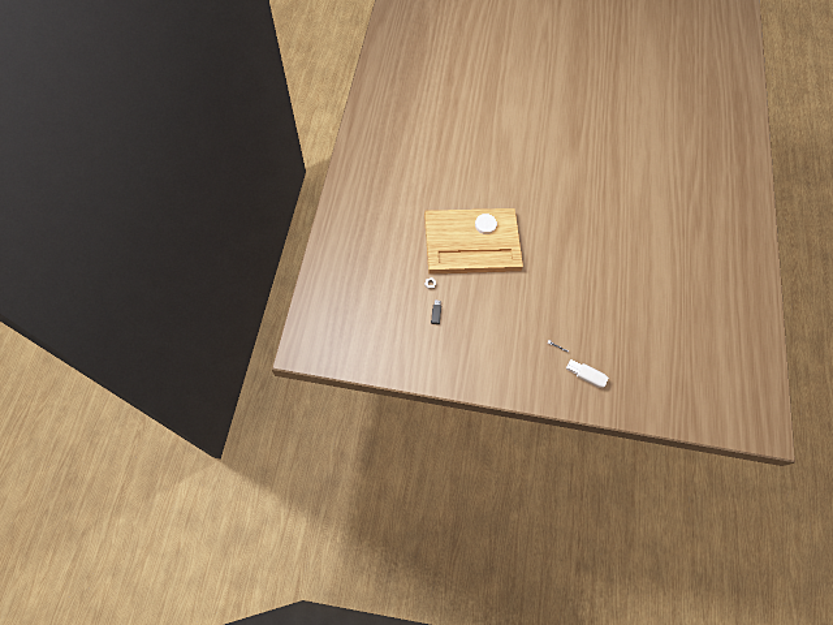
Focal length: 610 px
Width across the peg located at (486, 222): 0.03 metres
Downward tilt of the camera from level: 67 degrees
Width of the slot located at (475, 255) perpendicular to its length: 0.02 metres
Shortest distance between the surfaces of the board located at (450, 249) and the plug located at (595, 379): 0.13 metres
